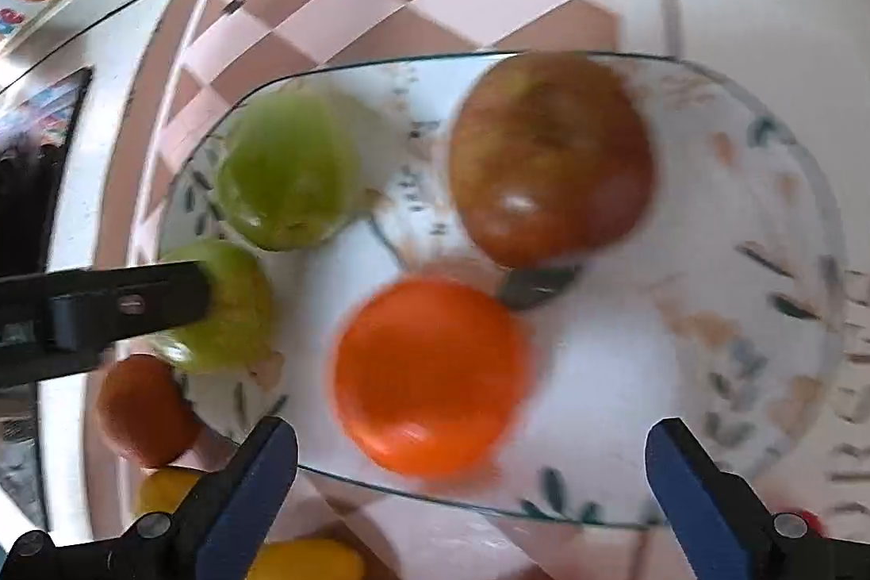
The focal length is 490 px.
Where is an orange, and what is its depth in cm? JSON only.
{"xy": [431, 368], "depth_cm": 12.8}
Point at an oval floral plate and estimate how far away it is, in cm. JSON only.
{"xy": [708, 318], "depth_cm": 15.4}
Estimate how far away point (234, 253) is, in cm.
16.8
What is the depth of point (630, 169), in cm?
11.9
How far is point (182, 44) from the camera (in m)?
0.253
